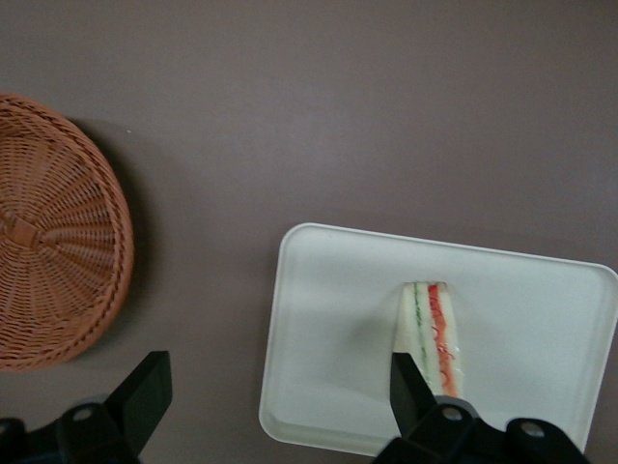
The estimated depth of the surface at (100, 384) from the camera is 18.1 inches.
Looking through the camera, the surface at (52, 272) is about 17.0 inches away.
Measured from the camera, the surface at (73, 170) is 16.4 inches away.
Along the camera's viewing axis, the surface at (377, 290) is 16.8 inches out.
